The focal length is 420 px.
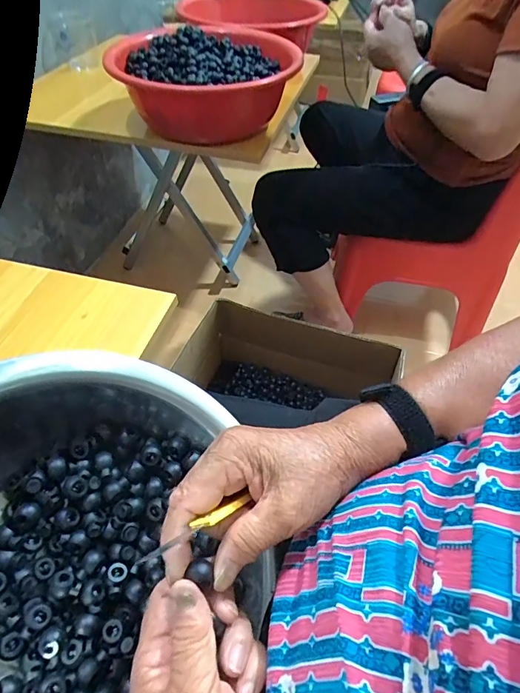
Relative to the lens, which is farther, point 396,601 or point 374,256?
point 374,256

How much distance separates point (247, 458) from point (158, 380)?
0.124 m

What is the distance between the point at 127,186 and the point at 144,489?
128.1 centimetres

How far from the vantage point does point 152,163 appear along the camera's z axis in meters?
0.992

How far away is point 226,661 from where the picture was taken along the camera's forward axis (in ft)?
0.754

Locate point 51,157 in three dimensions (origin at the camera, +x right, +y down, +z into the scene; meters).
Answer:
(-0.517, -0.469, 1.031)

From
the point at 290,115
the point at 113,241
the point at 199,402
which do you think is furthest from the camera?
the point at 290,115

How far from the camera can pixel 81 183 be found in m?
1.151

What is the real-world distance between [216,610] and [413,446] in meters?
0.157

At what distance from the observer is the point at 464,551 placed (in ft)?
0.560

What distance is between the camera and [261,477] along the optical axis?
24.7cm

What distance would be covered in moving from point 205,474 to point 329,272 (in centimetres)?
75.6

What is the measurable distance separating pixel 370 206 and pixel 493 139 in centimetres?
28.6

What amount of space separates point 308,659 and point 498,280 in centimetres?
95.4

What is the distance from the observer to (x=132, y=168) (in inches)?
53.10

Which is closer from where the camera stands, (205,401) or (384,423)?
(384,423)

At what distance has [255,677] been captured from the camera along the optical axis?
23.2 centimetres

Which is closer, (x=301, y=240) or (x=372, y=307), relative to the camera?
(x=301, y=240)

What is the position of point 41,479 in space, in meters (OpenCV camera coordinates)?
(-0.163, 0.099, 0.311)

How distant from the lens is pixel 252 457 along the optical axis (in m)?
0.244

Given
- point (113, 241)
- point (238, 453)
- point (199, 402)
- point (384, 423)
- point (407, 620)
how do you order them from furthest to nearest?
point (113, 241), point (199, 402), point (384, 423), point (238, 453), point (407, 620)

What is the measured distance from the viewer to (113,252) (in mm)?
1470

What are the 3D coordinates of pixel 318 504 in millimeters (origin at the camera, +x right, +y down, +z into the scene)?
(35, 93, 245)
